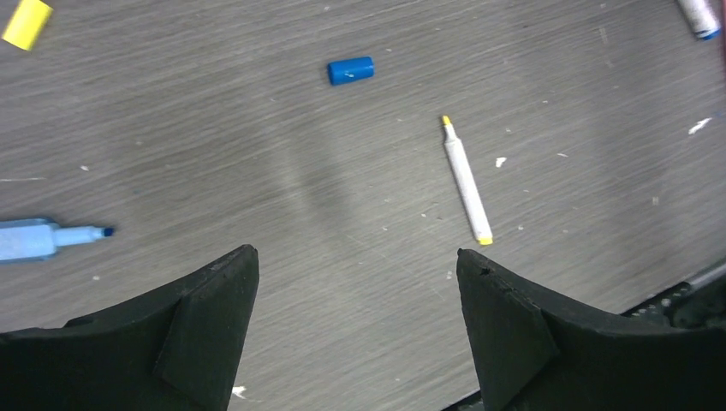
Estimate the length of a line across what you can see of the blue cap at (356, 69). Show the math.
Real size ≈ 3.3 cm
Edge pixels: (329, 74), (374, 67)
Apparent size = √((374 - 329)² + (74 - 67)²) = 46 px
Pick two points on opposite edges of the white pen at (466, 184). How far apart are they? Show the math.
Real size ≈ 11.3 cm
Edge pixels: (444, 115), (486, 244)
Apparent size = √((486 - 444)² + (244 - 115)²) = 136 px
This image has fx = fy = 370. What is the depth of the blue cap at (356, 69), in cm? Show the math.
Depth = focal length · real size / apparent size = 370 · 3.3 / 46 = 26.5 cm
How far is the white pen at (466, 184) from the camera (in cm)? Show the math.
Depth = focal length · real size / apparent size = 370 · 11.3 / 136 = 30.7 cm
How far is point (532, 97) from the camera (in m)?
0.317
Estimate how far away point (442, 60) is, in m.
0.292
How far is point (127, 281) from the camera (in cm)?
25.1
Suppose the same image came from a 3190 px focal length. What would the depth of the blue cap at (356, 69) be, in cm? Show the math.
Depth = focal length · real size / apparent size = 3190 · 3.3 / 46 = 228.8 cm
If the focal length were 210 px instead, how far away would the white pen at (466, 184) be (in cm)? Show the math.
Depth = focal length · real size / apparent size = 210 · 11.3 / 136 = 17.4 cm
